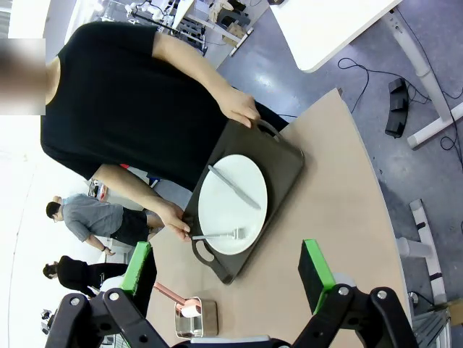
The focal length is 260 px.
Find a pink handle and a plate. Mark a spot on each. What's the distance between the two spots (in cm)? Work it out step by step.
Pink handle: at (181, 299), depth ≈ 72.1 cm
Plate: at (224, 213), depth ≈ 69.7 cm
Gap in the image plane ≈ 29.6 cm
Depth gap = 72.1 - 69.7 = 2.4 cm
Distance = √(gap in the image plane² + depth gap²) = √(29.6² + 2.4²) = 29.7 cm
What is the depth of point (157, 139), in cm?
72.3
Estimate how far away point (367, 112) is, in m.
1.387
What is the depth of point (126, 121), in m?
0.666
